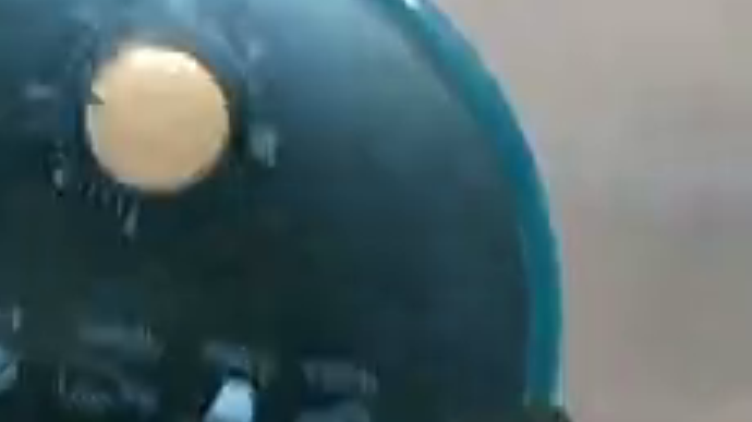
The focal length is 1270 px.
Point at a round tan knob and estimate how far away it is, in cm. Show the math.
Location: (158, 106)
Edges: (86, 119), (230, 119)
Span in pixels = 230 - 86 = 144 px
True span ≈ 3.0 cm
Distance from the camera = focal length * true span / span in pixels = 1270 * 3.0 / 144 = 26.5 cm
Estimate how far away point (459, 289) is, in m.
0.297
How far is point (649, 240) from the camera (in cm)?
56.8
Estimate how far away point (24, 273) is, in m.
0.289
